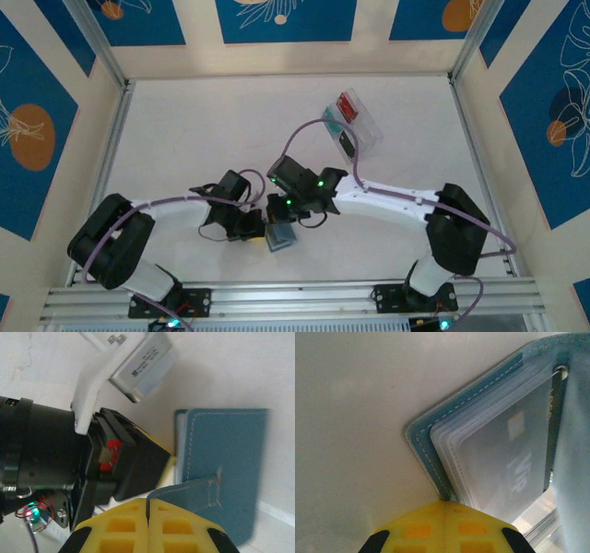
Prompt: Distance of the spot at <63, 400> from the lens?
Response: ~26.0 cm

Prompt: Distance of the spot at <187, 511> from the lens?
Response: ~7.6 cm

Prompt: Distance of the stitched snap strap near <193, 490> from the lens?
Response: ~11.0 cm

Prompt: Distance of the spot at <247, 538> from the lens?
Response: ~15.1 cm

Prompt: Distance of the spot at <224, 422> from the lens?
Response: ~11.8 cm

Prompt: Distance of the spot at <88, 462> from the lens?
Response: ~9.9 cm

